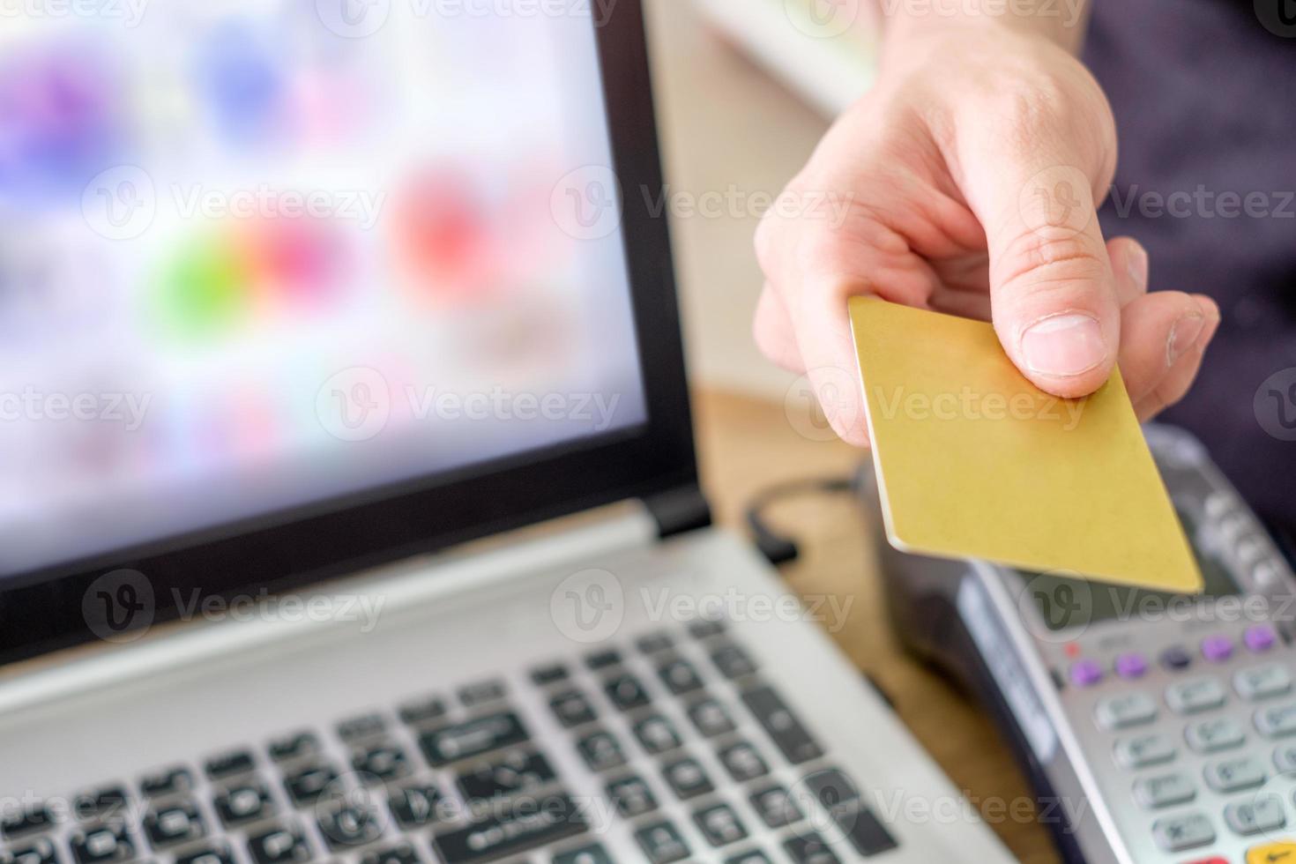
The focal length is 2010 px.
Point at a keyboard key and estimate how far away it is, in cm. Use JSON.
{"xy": [472, 739], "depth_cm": 46.2}
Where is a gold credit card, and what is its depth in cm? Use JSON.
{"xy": [1009, 458], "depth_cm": 37.8}
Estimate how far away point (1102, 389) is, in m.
0.402
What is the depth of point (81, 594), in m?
0.474
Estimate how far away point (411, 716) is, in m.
0.471
